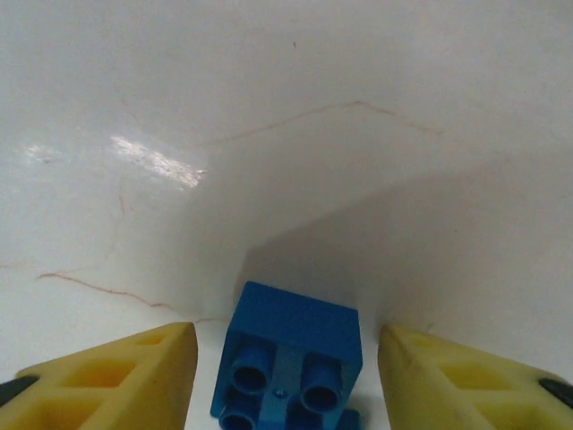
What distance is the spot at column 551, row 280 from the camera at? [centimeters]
Approx. 8.5 centimetres.

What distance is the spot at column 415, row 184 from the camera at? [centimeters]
Approx. 8.0 centimetres.

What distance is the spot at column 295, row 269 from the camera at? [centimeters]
Approx. 9.2 centimetres.

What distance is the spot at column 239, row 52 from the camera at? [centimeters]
Approx. 7.4 centimetres.

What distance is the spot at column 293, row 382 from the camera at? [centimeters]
Approx. 8.3 centimetres.

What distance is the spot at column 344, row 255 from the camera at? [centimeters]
Approx. 8.9 centimetres.

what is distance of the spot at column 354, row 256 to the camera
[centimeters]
Approx. 8.9 centimetres.

